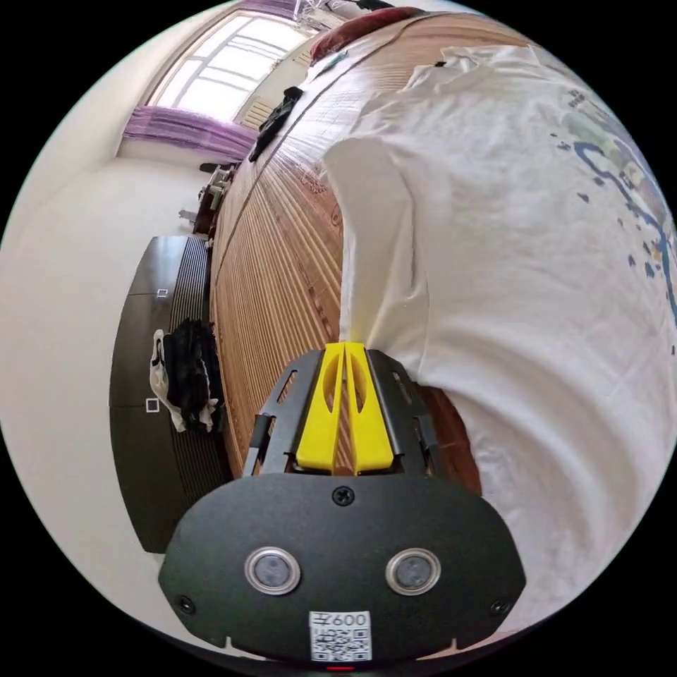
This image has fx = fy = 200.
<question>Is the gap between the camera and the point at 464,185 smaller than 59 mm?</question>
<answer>No</answer>
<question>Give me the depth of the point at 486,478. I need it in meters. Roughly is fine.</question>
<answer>0.09 m</answer>
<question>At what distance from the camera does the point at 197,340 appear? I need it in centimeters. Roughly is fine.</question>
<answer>59 cm</answer>
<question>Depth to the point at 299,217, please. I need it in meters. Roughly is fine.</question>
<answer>0.27 m</answer>
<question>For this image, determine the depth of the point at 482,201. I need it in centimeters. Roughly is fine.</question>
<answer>10 cm</answer>
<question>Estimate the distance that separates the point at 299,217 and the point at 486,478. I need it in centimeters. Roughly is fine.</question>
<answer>38 cm</answer>
